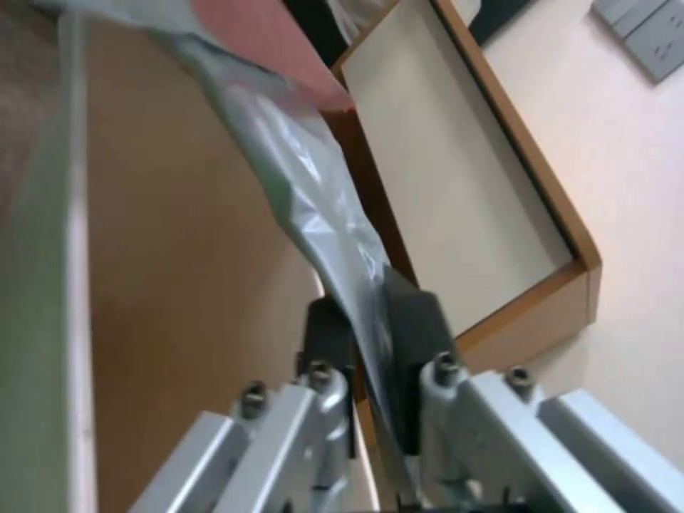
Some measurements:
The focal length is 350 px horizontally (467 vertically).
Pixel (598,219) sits 23.8 in from the camera.
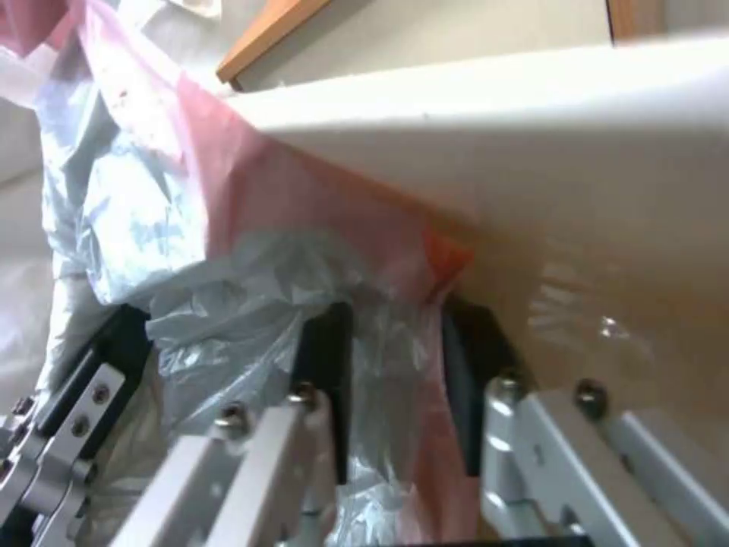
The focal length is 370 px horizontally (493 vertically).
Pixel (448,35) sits 12.0 in from the camera.
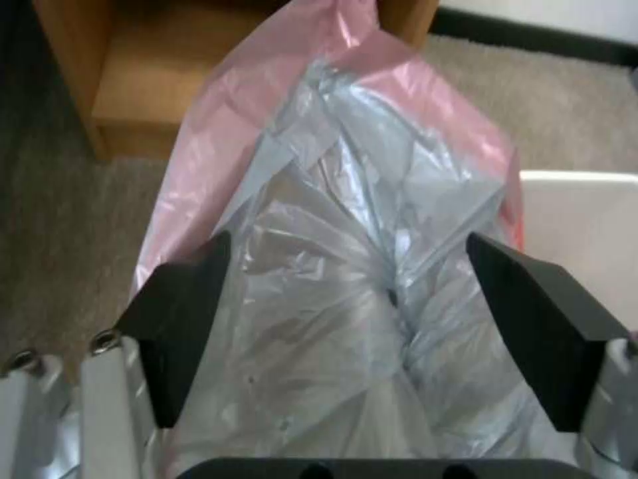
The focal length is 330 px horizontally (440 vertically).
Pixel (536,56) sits 32.3 in from the camera.
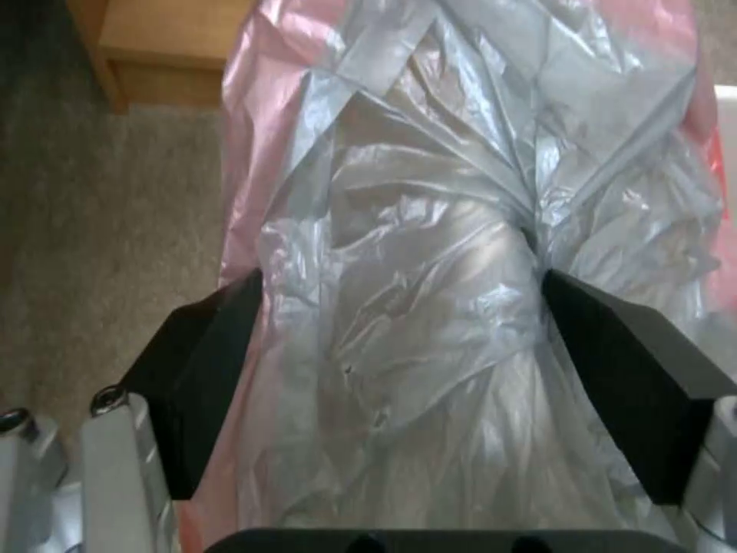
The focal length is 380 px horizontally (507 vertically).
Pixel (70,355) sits 12.9 in from the camera.
